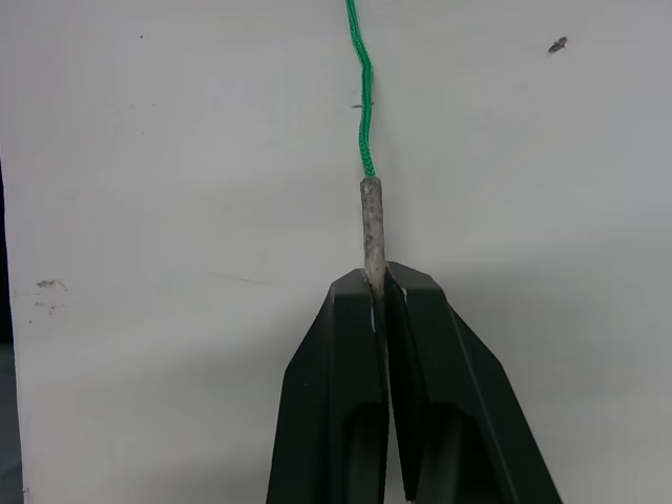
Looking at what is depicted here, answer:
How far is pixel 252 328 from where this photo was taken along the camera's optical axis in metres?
0.102

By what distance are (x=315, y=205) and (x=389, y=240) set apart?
0.069ft

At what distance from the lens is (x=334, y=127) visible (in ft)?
0.369

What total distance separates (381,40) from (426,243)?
0.202ft

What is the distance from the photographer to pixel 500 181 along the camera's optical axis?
10.9cm

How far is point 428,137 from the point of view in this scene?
11.2cm

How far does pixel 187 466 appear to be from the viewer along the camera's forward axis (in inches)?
3.71

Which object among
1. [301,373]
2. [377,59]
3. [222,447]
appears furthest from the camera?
[377,59]

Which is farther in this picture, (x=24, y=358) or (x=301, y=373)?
(x=24, y=358)

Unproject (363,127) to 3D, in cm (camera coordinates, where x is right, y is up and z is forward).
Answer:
(0.8, 3.3, 11.2)

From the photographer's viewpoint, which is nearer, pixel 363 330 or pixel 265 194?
pixel 363 330

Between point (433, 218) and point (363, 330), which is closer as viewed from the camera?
point (363, 330)

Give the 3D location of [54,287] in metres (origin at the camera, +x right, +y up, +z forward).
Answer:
(-0.074, -0.010, 0.106)

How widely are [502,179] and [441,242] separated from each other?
0.99 inches

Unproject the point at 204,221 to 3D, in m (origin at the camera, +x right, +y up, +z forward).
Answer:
(-0.035, 0.007, 0.109)

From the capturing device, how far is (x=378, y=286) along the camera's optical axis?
0.315 feet

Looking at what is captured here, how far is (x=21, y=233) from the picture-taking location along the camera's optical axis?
110mm

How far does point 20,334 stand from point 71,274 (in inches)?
0.74

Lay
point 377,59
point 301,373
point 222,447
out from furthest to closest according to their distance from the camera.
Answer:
point 377,59
point 222,447
point 301,373

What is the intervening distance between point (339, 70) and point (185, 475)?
111 millimetres

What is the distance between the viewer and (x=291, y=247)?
0.106 m

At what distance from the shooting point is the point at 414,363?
6.4cm

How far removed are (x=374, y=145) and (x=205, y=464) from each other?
0.089m
